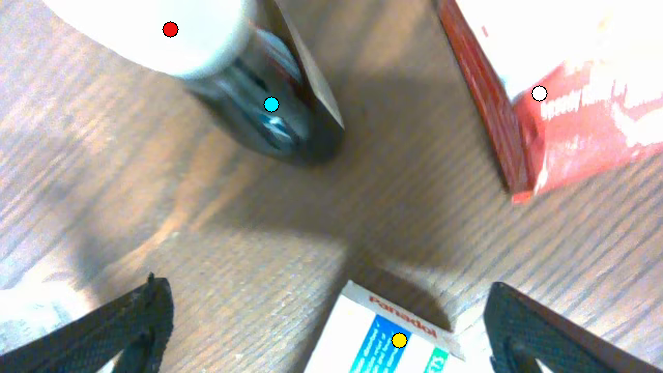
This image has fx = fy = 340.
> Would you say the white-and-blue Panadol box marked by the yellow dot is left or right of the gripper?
right
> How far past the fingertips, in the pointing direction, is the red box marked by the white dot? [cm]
approximately 4.0cm
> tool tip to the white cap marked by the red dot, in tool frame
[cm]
left: 2.6cm, up: 7.2cm and back: 1.0cm
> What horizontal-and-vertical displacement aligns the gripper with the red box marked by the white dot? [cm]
right: 6.8cm and up: 5.3cm
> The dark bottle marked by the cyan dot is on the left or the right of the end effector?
left
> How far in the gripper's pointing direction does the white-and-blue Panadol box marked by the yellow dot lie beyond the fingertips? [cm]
approximately 1.4cm
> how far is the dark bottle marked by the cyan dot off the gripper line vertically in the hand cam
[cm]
up: 5.4cm
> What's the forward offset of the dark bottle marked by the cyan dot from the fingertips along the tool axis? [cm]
approximately 1.6cm
